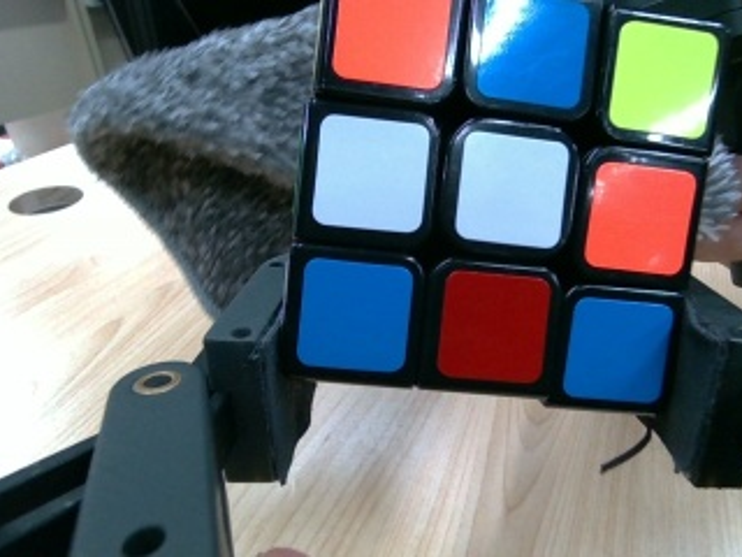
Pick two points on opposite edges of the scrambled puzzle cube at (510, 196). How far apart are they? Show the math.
Real size ≈ 6.2 cm
Endpoints: (301, 174), (697, 217)
Size in the image = √((697 − 301)² + (217 − 174)²) = 398 px
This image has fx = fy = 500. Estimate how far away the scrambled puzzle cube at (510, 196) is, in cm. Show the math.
Depth = focal length × real size ÷ size in the image = 500 × 6.2 ÷ 398 = 7.8 cm
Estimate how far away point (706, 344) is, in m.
0.074
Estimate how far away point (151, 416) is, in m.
0.063
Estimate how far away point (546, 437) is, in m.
0.222
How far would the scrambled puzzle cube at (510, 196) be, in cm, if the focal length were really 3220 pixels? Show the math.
Depth = focal length × real size ÷ size in the image = 3220 × 6.2 ÷ 398 = 50.2 cm
